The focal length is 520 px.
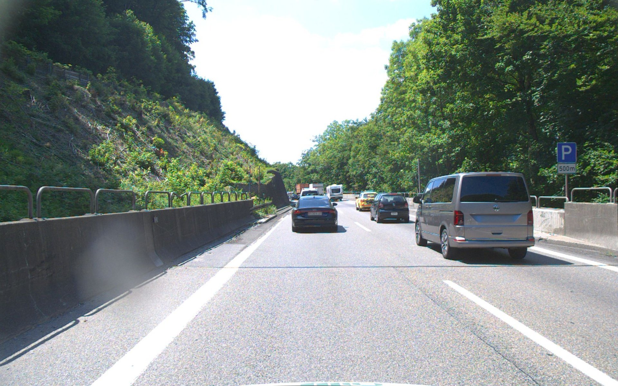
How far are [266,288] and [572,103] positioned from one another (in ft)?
74.9

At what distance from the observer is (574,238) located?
50.0 ft

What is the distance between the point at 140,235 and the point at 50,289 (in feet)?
12.4

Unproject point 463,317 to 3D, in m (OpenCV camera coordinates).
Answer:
(1.88, 1.52, 6.52)

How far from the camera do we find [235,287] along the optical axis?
862 cm

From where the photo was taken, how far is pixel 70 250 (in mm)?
7116

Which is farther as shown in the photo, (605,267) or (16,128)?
(16,128)

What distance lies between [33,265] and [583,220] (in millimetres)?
14019

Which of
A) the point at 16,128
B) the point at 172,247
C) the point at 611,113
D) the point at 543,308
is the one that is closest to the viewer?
the point at 543,308

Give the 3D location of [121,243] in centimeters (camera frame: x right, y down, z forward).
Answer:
(-341, 91, 917)

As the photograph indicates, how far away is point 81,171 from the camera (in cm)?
2775

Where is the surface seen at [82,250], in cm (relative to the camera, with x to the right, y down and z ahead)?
(-339, 84, 761)

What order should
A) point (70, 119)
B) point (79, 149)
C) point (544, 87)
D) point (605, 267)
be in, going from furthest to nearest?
point (70, 119)
point (79, 149)
point (544, 87)
point (605, 267)

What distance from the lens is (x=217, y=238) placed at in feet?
57.4

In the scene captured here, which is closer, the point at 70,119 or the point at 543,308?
the point at 543,308

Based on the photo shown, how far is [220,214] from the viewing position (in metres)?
19.4

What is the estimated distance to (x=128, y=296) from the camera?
25.5 feet

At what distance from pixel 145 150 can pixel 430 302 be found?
36.3 meters

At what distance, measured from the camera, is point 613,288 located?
27.7 ft

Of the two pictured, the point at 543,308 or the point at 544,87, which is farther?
the point at 544,87

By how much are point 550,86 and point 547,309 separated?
81.0ft

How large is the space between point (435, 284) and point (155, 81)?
7154cm

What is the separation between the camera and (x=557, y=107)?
79.8 ft
